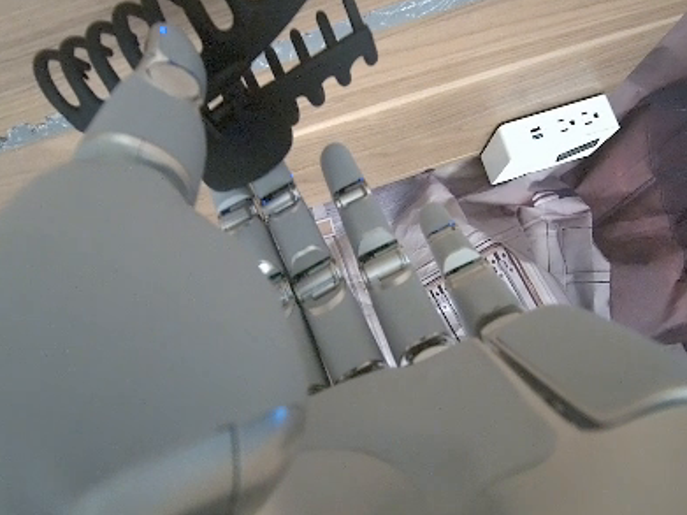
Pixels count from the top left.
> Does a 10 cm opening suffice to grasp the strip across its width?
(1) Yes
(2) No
(1)
